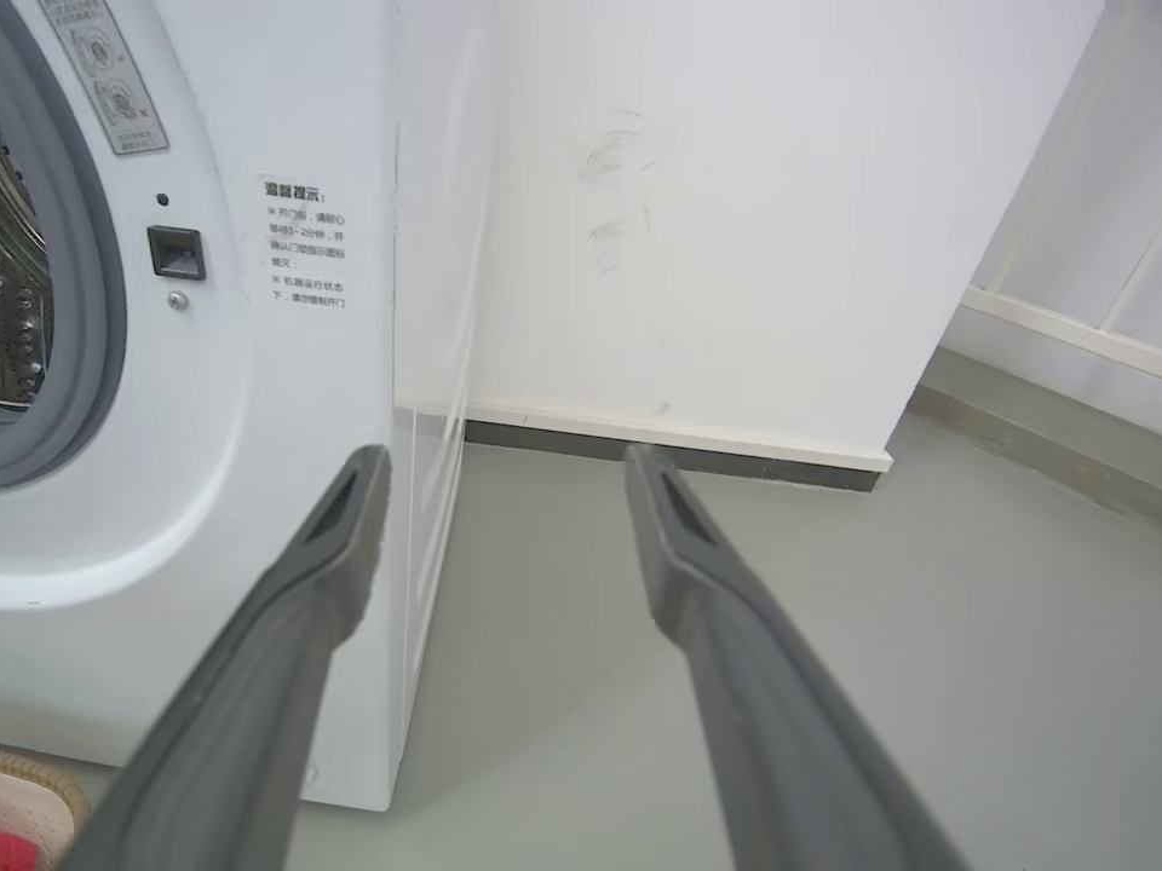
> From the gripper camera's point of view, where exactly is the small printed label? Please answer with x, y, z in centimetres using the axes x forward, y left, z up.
(23.3, 7.4, 7.6)
